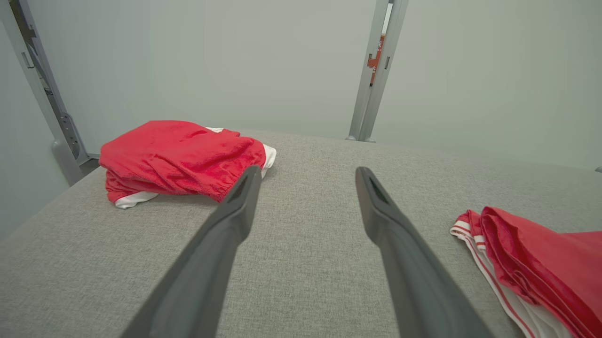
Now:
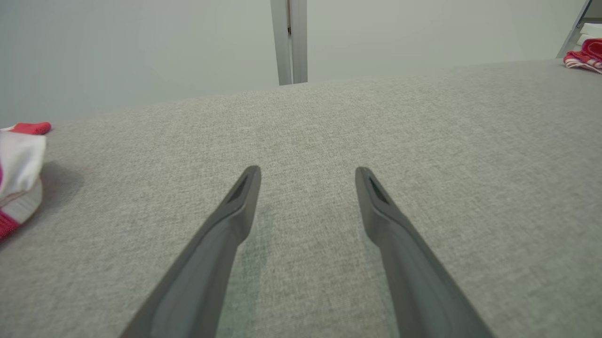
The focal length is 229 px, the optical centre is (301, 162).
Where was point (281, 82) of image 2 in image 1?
[351, 131]
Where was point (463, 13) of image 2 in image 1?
[512, 112]
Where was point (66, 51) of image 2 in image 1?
[221, 79]
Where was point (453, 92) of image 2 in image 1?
[464, 175]
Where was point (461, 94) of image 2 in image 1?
[468, 177]
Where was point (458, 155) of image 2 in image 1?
[447, 205]
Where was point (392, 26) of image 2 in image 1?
[448, 110]
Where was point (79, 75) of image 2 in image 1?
[222, 95]
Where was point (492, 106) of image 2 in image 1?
[482, 189]
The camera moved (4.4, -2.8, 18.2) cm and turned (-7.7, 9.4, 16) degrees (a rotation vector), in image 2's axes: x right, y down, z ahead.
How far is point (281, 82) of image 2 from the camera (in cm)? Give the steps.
Same point in image 1: (351, 131)
Lens distortion: small
With the camera's turn undone = (351, 131) rotated by (7.7, -9.4, -16) degrees = (299, 92)
Shift in x = 299 - 281 = 18 px
Pixels from centre = 299 - 301 = -2 px
Depth = (focal length × move right - pixels from centre × move ahead) / shift = (229 × 4.4 - (-2) × 18.2) / 18 = (1007.6 - (-36.4)) / 18 = 1044 / 18 = 58.0 cm
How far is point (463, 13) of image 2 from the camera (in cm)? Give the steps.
Same point in image 1: (512, 112)
Lens distortion: too large to triangulate
Depth ≈ 59.2 cm
